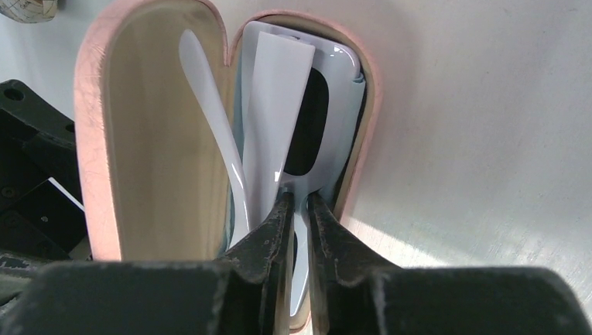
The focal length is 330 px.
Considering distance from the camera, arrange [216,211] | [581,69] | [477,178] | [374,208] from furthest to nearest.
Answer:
[216,211]
[374,208]
[477,178]
[581,69]

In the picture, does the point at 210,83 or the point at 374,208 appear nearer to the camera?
the point at 210,83

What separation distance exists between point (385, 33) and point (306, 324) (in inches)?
6.07

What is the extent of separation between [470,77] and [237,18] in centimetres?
9.7

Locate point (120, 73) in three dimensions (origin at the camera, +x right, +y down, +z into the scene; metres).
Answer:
(-0.046, -0.025, 0.088)

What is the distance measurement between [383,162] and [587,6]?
74 millimetres

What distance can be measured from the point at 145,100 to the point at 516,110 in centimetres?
11.4

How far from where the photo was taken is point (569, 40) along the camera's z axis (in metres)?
0.085

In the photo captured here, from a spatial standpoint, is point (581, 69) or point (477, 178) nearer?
point (581, 69)

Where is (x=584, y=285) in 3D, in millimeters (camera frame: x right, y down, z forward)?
(93, 38, 105)

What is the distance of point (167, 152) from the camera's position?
0.406ft

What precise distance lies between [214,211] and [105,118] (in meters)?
0.084

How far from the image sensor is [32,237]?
164mm

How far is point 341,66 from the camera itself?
0.364ft

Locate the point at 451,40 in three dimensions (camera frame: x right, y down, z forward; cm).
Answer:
(4.9, -4.0, 10.1)

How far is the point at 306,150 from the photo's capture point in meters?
0.128

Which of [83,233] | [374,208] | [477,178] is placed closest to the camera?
[477,178]

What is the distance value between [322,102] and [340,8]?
34 millimetres

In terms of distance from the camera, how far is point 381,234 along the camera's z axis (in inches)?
5.58

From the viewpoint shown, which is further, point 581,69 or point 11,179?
point 11,179

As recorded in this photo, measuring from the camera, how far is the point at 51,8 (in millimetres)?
200

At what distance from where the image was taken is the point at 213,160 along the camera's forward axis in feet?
0.479

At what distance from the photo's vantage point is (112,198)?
94 millimetres
